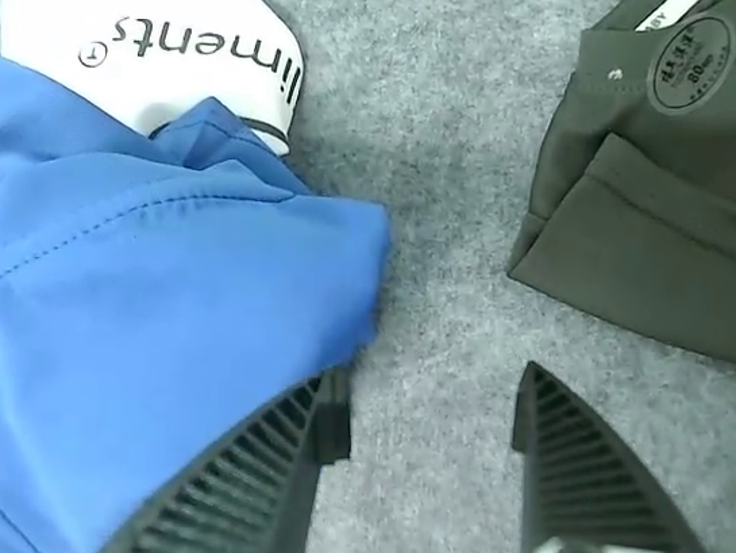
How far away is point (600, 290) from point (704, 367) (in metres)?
0.051

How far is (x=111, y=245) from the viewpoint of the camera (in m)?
0.158

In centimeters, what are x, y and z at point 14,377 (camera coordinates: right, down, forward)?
(-9.5, 2.7, 16.7)

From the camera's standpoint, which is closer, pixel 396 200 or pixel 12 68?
pixel 12 68

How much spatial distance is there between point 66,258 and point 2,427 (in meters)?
0.056

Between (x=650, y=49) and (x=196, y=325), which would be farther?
(x=650, y=49)

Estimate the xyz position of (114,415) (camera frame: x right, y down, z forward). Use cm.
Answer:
(-6.5, 3.5, 15.7)

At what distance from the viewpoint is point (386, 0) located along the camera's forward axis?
25.8cm

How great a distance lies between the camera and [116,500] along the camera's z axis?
0.533 feet

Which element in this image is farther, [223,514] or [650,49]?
[650,49]

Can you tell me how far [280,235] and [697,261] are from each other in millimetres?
163

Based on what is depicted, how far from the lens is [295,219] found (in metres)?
0.165

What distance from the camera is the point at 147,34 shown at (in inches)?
9.56

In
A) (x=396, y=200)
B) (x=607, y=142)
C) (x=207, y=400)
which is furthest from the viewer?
(x=396, y=200)

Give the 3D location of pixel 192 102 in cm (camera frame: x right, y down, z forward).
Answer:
(-6.6, -6.5, 23.2)

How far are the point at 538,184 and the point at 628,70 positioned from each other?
0.055m

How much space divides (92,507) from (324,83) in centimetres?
18.2

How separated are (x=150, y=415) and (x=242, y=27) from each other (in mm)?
165

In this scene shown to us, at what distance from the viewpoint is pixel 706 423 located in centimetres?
23.2

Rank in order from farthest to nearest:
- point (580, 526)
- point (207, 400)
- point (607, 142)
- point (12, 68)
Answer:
point (607, 142)
point (12, 68)
point (207, 400)
point (580, 526)

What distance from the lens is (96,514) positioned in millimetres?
166

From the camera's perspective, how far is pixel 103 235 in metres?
0.158

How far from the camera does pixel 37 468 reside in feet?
0.567
